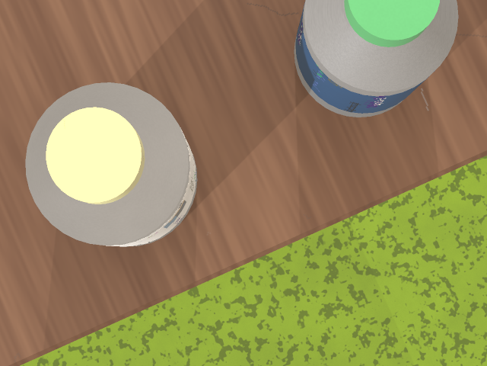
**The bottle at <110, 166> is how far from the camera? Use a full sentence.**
From where the picture was taken, the bottle at <110, 166> is about 14.6 inches away.

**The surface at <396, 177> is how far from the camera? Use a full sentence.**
From where the picture was taken, the surface at <396, 177> is about 19.3 inches away.

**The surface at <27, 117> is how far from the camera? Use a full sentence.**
From where the picture was taken, the surface at <27, 117> is about 19.4 inches away.

